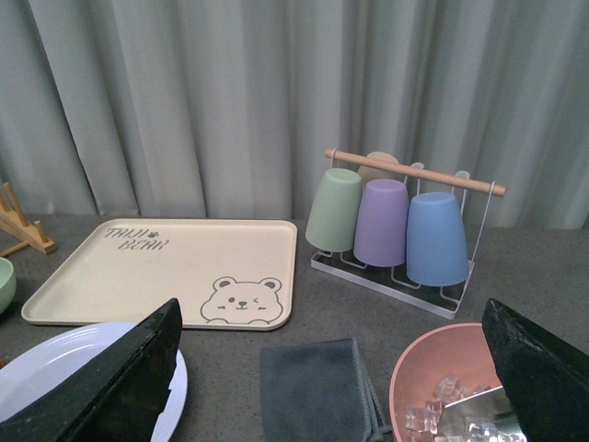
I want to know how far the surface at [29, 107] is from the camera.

Around 640 mm

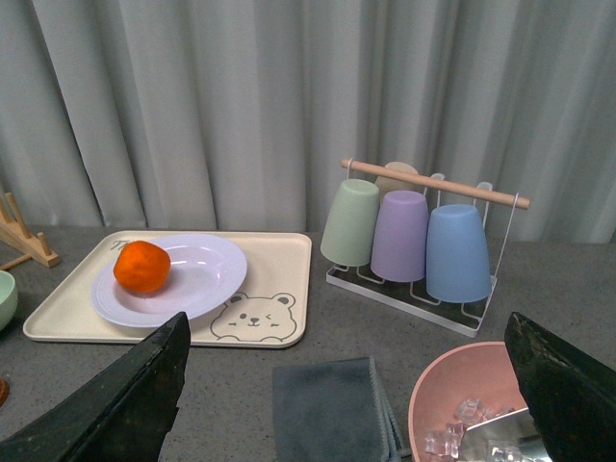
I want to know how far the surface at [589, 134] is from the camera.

Around 640 mm

